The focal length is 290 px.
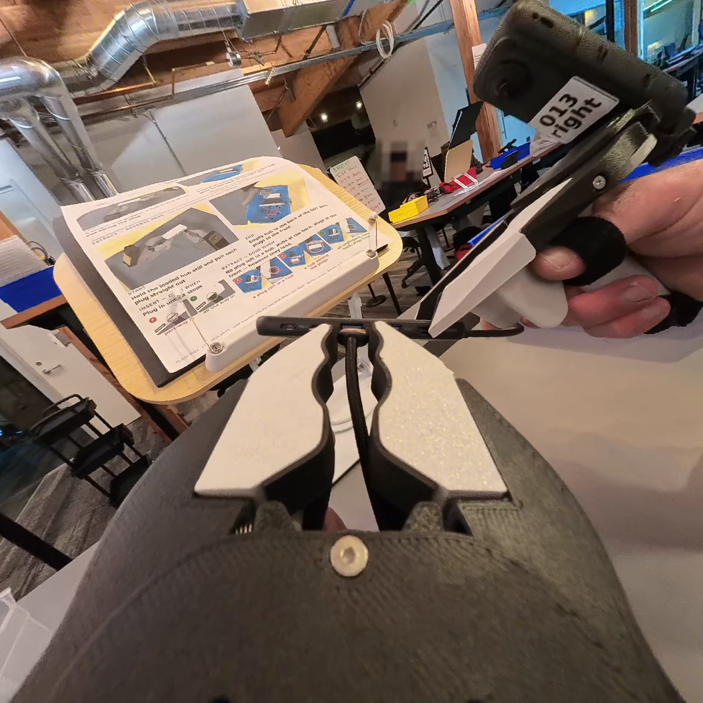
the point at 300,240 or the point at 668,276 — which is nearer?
the point at 668,276

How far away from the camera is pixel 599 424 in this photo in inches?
9.58

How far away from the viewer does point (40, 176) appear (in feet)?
9.834

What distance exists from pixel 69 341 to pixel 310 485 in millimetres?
2737

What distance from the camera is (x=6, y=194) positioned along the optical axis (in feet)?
8.487

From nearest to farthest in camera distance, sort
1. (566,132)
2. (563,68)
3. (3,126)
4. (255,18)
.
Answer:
1. (563,68)
2. (566,132)
3. (255,18)
4. (3,126)

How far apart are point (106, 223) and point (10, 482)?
4832 millimetres

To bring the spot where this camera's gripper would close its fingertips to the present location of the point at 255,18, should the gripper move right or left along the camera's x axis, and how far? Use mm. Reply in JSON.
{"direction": "left", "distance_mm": 816}

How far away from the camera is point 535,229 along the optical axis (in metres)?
0.141

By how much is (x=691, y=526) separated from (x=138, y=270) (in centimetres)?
47.5

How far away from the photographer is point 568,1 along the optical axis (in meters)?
4.688

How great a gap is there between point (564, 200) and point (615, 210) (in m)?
0.030

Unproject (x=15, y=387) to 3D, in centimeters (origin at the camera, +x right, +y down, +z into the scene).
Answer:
(-330.9, 35.2, 290.5)

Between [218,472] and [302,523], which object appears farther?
[302,523]

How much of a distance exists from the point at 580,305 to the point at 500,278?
2.53 inches

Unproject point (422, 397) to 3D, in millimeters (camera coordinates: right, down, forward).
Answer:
(21, 13, 86)

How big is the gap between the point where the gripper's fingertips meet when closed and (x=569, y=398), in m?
0.249

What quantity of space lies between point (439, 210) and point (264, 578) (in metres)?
2.464

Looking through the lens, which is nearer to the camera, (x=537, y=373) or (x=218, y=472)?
(x=218, y=472)

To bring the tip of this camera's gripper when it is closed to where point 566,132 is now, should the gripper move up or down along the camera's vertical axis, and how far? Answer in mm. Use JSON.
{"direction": "up", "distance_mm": 129}

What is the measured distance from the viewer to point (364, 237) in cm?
35.5

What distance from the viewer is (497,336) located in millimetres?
186

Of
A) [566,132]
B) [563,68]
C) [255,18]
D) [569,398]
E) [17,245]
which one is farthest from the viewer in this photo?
[255,18]

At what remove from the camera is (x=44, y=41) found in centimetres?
251.6

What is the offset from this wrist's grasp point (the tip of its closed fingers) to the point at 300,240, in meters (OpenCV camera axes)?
(-0.060, -0.119, 0.202)

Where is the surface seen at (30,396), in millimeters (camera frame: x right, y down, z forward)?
(-3224, 454, 2960)

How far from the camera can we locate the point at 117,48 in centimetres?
225.7
